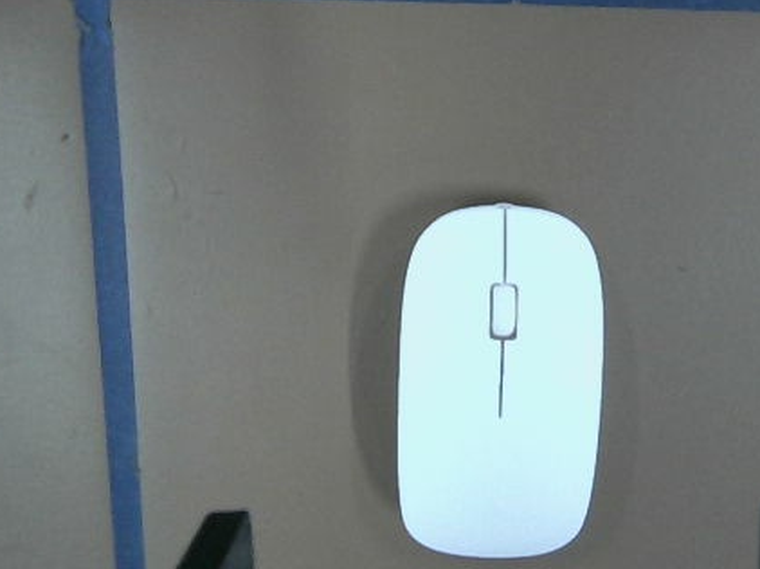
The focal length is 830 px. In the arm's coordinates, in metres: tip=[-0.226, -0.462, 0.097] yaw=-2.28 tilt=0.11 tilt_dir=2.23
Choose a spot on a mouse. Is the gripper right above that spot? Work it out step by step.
Mouse: at (501, 312)
Going straight down, the gripper lands at: (489, 379)
Error right in the image ~ 0.004 m
Error up in the image ~ 0.019 m
Image right, in the arm's axes = (cos(yaw), sin(yaw)) = (cos(-2.28), sin(-2.28)) = (-0.651, -0.759)
Image up, in the arm's axes = (-sin(yaw), cos(yaw)) = (0.759, -0.651)
Move = error right * image right + error up * image up = 0.004 * (-0.651, -0.759) + 0.019 * (0.759, -0.651) = (0.012, -0.015) m
Goal = tip + move = (-0.226, -0.462) + (0.012, -0.015) = (-0.214, -0.477) m
Length of the move = sqrt(0.012**2 + (-0.015)**2) = 0.019 m
Lined up (within 0.02 m)? 0.019 < 0.02, so yes
